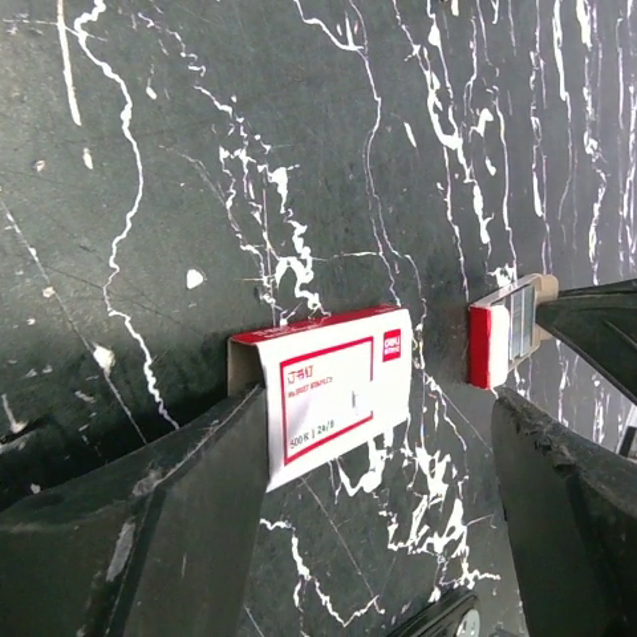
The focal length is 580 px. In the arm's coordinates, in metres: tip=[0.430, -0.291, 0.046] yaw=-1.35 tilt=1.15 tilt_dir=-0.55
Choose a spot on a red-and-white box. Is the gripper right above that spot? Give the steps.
Red-and-white box: at (329, 361)
Where the gripper would land: (327, 382)
Gap right in the picture: about 0.001 m
Gap up in the picture: about 0.006 m
Picture right, in the arm's axes = (cos(yaw), sin(yaw)) = (cos(-1.35), sin(-1.35)) = (0.219, -0.976)
Picture up, in the arm's axes = (-sin(yaw), cos(yaw)) = (0.976, 0.219)
Move = gap right * picture right + gap up * picture up = 0.001 * (0.219, -0.976) + 0.006 * (0.976, 0.219) = (0.006, 0.000) m
Goal = tip + move = (0.430, -0.291) + (0.006, 0.000) = (0.436, -0.291) m
Length of the move = sqrt(0.006^2 + 0.000^2) = 0.006 m
Lined up (within 0.02 m)? 0.006 < 0.02, so yes
